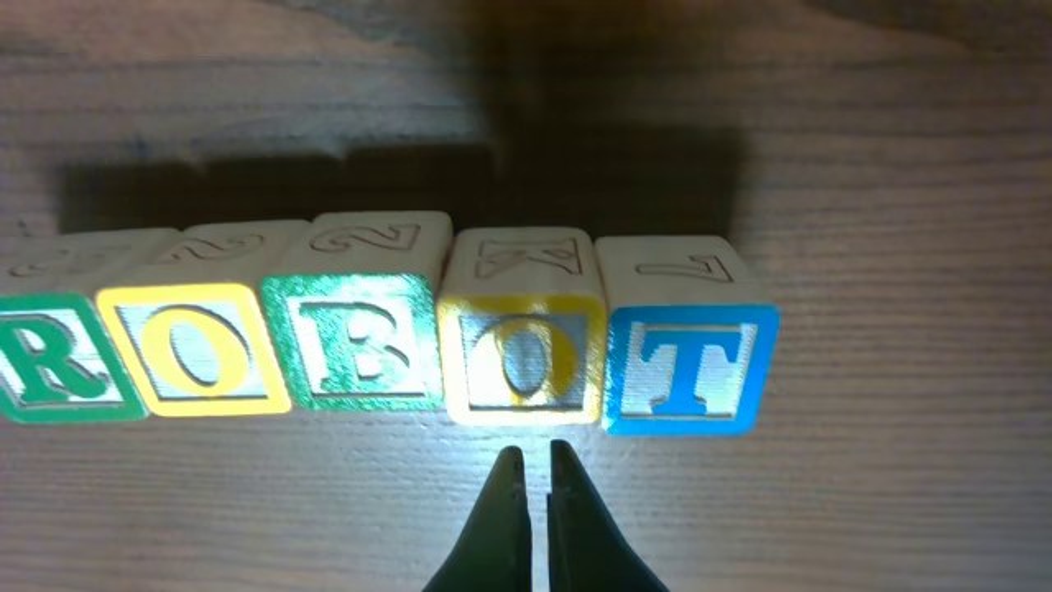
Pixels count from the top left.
Input: Would a hand coming straight in from the right edge of the frame pass the wooden cube at (68, 385)'s horizontal position before reaching the block at (692, 309)'s?
Output: No.
Input: Looking from the camera, should the label 'the wooden cube at (68, 385) is on the left of the block at (692, 309)' be rejected?
Output: No.
